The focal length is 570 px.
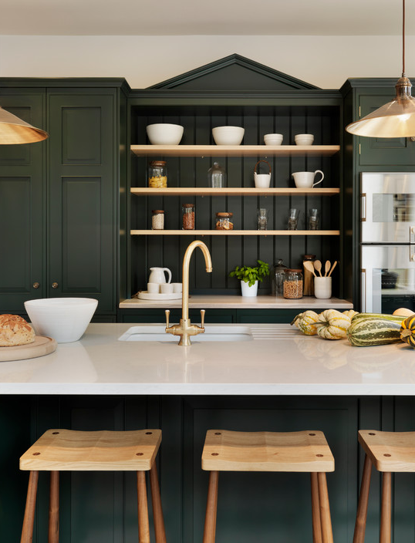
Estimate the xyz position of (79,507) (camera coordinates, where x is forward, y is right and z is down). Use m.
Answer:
(1.95, -0.44, 0.82)

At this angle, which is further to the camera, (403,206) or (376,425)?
(403,206)

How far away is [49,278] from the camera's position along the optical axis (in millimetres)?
3647

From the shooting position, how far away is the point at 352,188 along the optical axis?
3.58 metres

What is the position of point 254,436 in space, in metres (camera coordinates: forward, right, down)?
(1.67, 0.14, 0.49)

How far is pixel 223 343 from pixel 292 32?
109 inches

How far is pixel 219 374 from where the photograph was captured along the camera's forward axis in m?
1.57

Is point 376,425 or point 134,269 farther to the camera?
point 134,269

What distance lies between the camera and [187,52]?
4.13 m

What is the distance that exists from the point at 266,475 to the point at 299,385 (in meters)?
0.64

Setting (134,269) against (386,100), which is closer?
(386,100)

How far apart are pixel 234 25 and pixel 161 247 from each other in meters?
1.62

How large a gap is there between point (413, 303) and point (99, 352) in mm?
2311

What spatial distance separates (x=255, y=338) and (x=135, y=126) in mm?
2400

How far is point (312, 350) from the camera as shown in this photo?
76.2 inches

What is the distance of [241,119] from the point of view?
13.5 feet

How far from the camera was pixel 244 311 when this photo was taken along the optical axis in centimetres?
358

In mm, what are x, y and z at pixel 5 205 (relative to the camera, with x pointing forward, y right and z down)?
(3668, -1277, -416)

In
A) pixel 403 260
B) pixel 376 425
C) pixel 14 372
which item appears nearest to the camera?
pixel 14 372

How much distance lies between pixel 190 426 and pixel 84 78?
8.19ft

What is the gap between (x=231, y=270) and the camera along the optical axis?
163 inches

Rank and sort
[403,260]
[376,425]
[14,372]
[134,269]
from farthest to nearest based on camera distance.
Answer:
[134,269] → [403,260] → [376,425] → [14,372]

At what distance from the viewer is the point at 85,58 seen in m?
4.14
